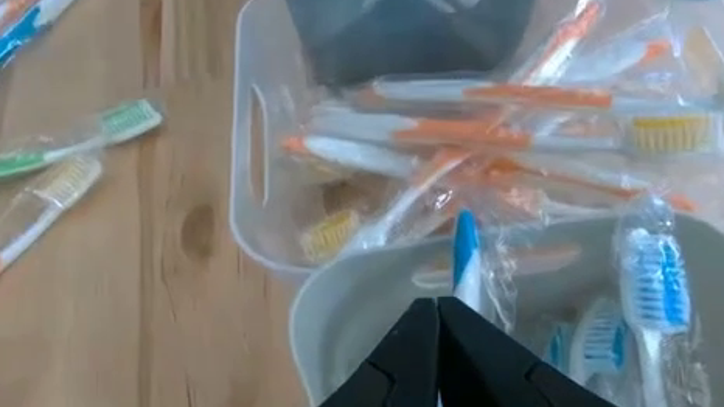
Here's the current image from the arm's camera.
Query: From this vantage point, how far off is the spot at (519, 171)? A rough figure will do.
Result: approximately 8 inches
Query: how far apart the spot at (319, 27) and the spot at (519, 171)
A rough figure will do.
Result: approximately 5 inches
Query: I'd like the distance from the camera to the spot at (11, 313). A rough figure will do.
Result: approximately 10 inches
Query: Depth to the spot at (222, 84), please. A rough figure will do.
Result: approximately 12 inches
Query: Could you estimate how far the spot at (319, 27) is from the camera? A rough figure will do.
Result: approximately 9 inches
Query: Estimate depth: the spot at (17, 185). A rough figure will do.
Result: approximately 11 inches
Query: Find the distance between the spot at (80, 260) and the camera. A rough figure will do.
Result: approximately 10 inches
